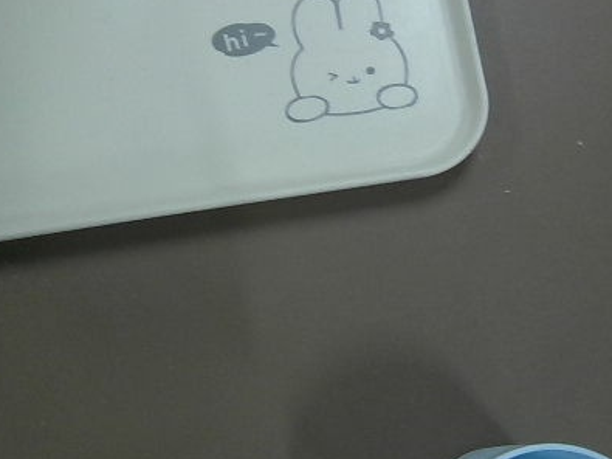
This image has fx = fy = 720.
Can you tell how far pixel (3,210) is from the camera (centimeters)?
31.4 centimeters
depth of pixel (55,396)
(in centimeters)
30.1 centimeters
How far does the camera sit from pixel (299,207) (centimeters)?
31.4 centimeters
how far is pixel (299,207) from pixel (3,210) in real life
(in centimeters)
12.3 centimeters
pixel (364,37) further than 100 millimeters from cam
yes
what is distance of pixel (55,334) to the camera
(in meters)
0.306 meters
